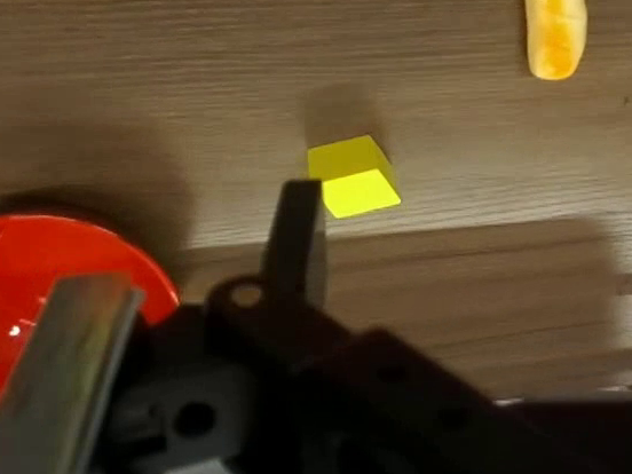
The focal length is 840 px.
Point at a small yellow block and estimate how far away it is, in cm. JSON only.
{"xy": [346, 164], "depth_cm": 49.5}
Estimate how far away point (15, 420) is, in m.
0.090
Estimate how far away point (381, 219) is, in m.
0.549
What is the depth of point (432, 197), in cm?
54.6
